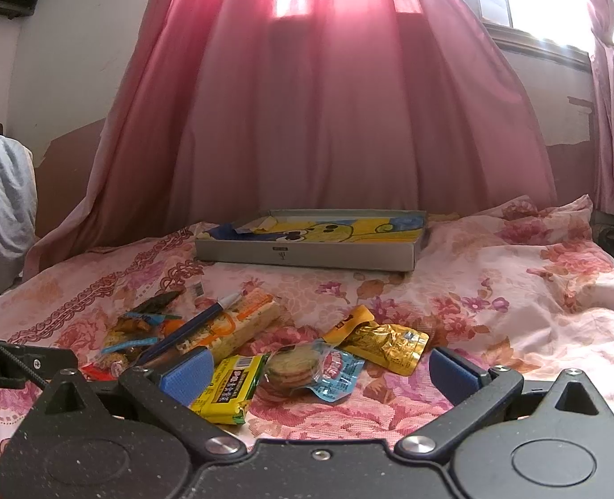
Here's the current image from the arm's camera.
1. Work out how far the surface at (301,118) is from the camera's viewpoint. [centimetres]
Around 74.5 cm.
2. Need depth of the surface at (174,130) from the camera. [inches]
Roughly 28.5 in from the viewpoint.
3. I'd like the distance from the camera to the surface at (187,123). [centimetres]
The camera is 66.8 cm from the surface at (187,123).
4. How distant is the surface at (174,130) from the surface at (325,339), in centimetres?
Close to 63.8 cm.
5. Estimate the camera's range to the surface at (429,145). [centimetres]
70.4 cm or so.
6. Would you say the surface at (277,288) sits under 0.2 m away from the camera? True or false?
False
